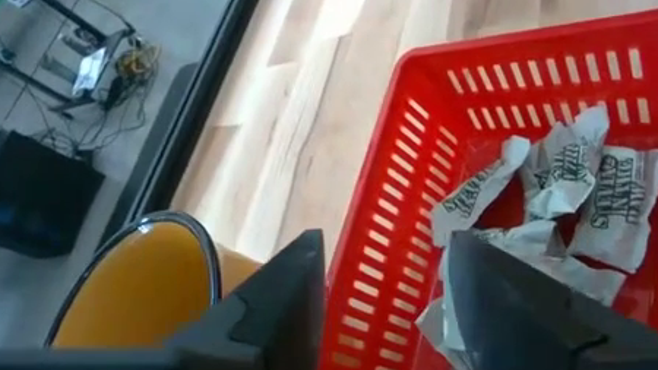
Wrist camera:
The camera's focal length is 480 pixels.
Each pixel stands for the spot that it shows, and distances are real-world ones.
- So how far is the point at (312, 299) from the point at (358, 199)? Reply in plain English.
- About 0.107 m, straight-line.
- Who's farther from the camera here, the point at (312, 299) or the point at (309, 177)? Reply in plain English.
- My answer is the point at (309, 177).
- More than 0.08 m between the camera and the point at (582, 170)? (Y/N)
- Y.
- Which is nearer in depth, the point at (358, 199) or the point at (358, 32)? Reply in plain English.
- The point at (358, 199) is closest.
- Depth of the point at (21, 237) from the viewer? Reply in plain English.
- It's 2.227 m away.
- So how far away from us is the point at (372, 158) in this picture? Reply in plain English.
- It's 0.194 m away.
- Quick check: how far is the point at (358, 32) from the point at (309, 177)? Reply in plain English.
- I'd say 0.114 m.
